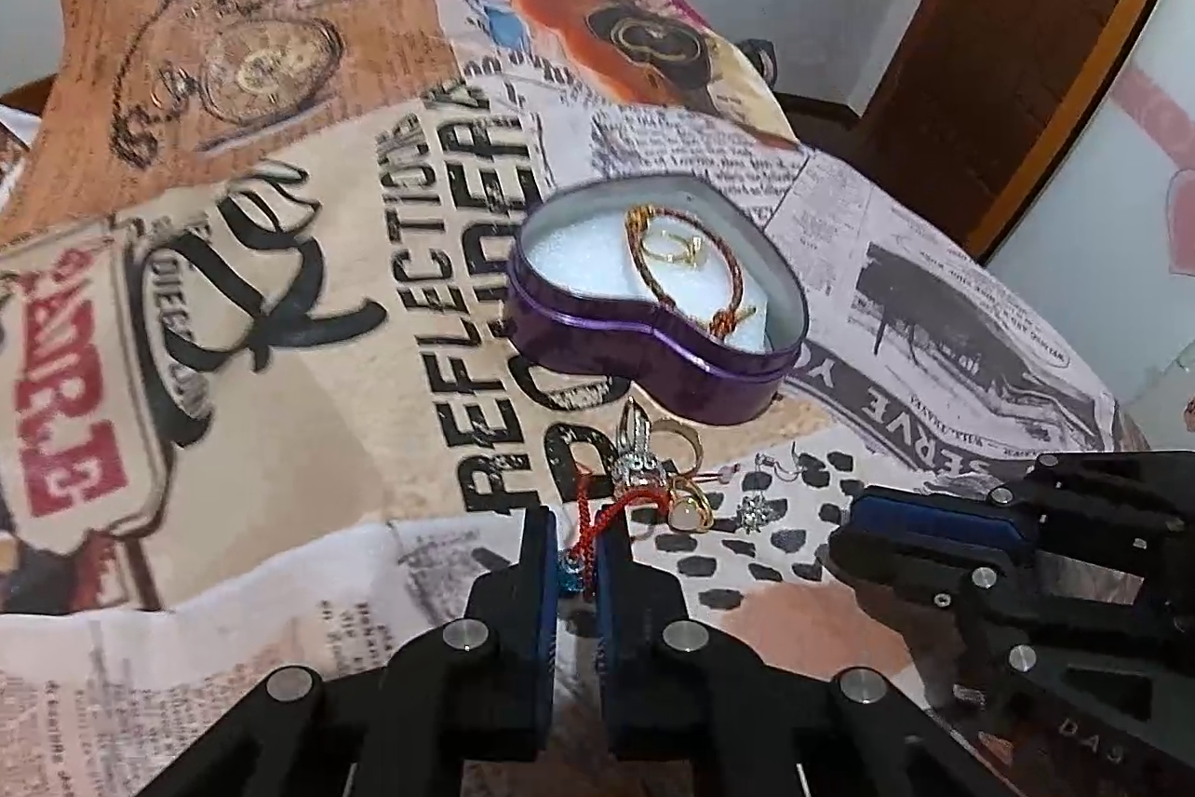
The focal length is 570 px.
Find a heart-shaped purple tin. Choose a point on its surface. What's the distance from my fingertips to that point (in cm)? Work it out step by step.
Where the fingertips would meet: pixel (577, 529), depth ≈ 13.1 cm
Heart-shaped purple tin: pixel (564, 329), depth ≈ 17.1 cm
Ahead = object depth − fingertip depth = 17.1 − 13.1 = 4.0 cm
Right of the fingertips ≈ -0.4 cm
Down from the fingertips ≈ -5.0 cm
Straight-line distance = √(ahead² + right² + down²) = √(4.0² + (-0.4)² + (-5.0)²) = 6.4 cm
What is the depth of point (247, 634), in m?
0.11
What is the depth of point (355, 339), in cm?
16.5
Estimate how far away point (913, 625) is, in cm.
13.6
